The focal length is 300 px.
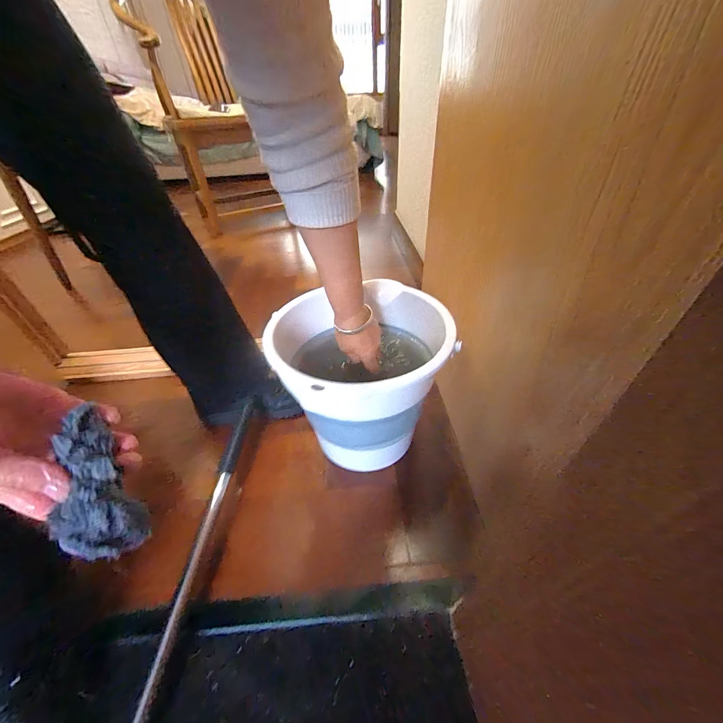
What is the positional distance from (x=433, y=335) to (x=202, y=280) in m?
0.419

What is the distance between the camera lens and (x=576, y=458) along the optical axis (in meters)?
0.268

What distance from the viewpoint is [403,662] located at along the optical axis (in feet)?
1.152

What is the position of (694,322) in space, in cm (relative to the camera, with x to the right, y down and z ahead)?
(10.8, -1.2, 9.9)

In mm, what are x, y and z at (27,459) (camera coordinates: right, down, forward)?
(-209, 61, 190)

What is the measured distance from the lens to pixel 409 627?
0.375 metres

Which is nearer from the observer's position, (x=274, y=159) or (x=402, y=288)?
(x=274, y=159)

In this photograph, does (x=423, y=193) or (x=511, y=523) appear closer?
(x=511, y=523)

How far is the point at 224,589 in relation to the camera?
1.341 feet

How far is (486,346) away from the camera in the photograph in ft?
1.339

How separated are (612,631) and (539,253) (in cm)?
35.8

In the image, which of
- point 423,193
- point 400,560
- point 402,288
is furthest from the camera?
point 423,193

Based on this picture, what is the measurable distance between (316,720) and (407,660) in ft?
0.363

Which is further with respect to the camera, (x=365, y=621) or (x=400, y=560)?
(x=400, y=560)

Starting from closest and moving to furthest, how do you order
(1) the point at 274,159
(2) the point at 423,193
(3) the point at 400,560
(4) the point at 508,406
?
1. (1) the point at 274,159
2. (4) the point at 508,406
3. (3) the point at 400,560
4. (2) the point at 423,193

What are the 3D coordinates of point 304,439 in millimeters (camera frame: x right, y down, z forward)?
(-112, 152, 594)

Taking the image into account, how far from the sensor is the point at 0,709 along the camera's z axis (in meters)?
0.286

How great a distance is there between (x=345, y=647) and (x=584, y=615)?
0.867 ft

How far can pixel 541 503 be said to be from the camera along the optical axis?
331 millimetres

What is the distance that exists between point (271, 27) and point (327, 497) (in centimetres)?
53.7

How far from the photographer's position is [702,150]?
0.434 ft

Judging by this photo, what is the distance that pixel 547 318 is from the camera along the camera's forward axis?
271 mm

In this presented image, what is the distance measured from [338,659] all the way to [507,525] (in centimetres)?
25.8
